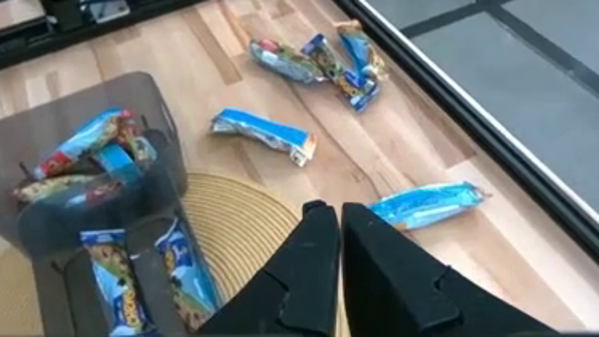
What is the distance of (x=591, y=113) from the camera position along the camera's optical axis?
172.1 cm

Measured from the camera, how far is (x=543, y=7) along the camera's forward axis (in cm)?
210.0

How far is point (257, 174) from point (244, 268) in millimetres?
115

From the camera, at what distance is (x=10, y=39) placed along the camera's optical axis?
74.9cm

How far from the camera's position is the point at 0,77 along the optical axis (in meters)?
0.714

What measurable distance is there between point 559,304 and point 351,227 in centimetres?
43.8

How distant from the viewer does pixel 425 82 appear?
63.5 cm

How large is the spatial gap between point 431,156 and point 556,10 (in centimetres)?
187.3

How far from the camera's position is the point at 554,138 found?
1.661m

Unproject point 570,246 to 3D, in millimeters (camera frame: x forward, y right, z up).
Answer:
(490, 254, -72)

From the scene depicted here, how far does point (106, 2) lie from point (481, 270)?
630 mm

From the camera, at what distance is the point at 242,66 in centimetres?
69.1

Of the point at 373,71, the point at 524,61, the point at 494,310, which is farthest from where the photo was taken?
the point at 524,61

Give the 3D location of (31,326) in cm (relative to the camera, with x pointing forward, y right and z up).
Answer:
(47.6, -24.3, -14.2)

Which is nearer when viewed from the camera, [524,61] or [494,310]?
[494,310]

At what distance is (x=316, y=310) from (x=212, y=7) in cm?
77.8

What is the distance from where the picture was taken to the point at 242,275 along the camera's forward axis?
0.498 metres

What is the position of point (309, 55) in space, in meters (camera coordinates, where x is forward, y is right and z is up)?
(0.671, 0.013, 0.147)

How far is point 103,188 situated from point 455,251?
33.9cm

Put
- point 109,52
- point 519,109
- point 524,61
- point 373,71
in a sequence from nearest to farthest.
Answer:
point 373,71 → point 109,52 → point 519,109 → point 524,61

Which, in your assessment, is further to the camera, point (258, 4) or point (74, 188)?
point (258, 4)

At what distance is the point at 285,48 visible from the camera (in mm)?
664

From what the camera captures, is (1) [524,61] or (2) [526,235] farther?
(1) [524,61]
